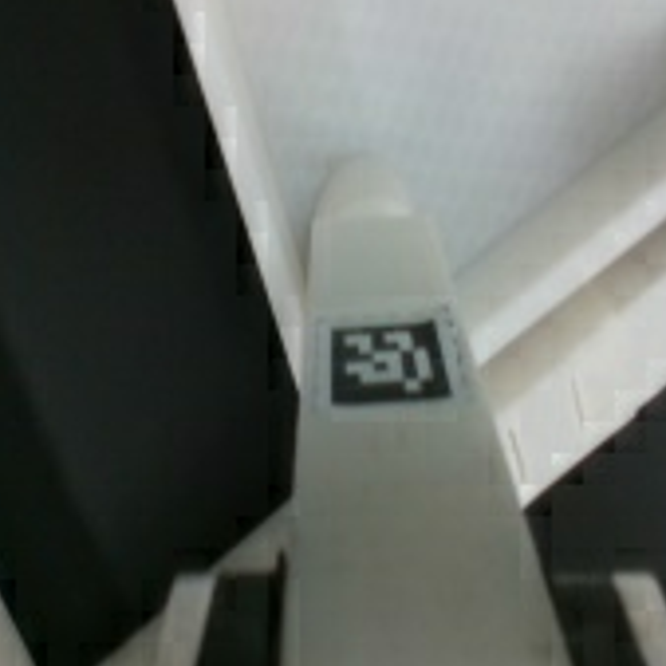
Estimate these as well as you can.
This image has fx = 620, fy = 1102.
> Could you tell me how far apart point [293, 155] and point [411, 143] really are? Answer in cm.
3.6
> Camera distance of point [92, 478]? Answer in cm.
21.0
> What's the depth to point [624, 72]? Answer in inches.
7.4
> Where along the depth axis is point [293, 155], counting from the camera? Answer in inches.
7.4
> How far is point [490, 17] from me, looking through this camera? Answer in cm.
18.3
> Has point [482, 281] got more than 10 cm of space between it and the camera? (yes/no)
yes
